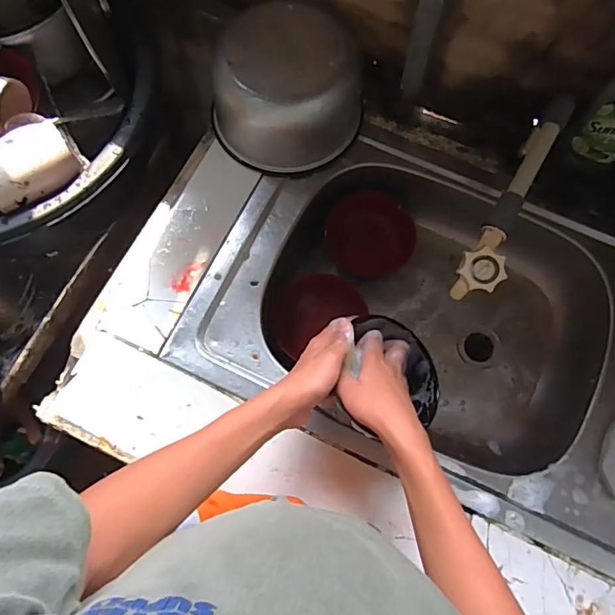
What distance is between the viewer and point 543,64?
23.33 inches

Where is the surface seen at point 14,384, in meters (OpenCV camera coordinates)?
(-0.492, 0.129, 0.794)

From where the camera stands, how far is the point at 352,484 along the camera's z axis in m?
0.581

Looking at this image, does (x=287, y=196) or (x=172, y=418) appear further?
(x=287, y=196)

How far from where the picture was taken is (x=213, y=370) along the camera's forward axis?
2.026 feet

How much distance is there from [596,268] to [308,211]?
42.8 centimetres

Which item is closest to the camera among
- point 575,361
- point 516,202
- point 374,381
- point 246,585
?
point 246,585

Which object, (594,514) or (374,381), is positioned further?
(594,514)

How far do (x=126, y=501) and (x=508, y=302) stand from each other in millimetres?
629

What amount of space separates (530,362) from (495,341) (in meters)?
0.065

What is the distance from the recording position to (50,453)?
3.657ft

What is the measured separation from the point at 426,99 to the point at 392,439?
558 millimetres

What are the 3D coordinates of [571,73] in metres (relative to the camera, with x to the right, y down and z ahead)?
(0.340, -0.302, 0.582)

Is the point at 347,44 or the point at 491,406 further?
the point at 491,406

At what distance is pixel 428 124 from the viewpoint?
0.740 metres

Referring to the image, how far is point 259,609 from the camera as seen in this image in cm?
20.7

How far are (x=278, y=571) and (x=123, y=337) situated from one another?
46.2cm

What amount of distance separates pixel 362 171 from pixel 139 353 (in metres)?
0.418

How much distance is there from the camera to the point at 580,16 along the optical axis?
1.681 ft

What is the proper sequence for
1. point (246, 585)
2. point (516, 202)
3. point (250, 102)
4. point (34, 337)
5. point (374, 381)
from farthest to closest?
point (34, 337) → point (250, 102) → point (516, 202) → point (374, 381) → point (246, 585)

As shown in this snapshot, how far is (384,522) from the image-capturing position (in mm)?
566

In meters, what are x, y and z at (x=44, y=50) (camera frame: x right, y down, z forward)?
(-0.389, -0.380, 0.681)

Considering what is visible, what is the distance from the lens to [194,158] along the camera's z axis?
0.714 m
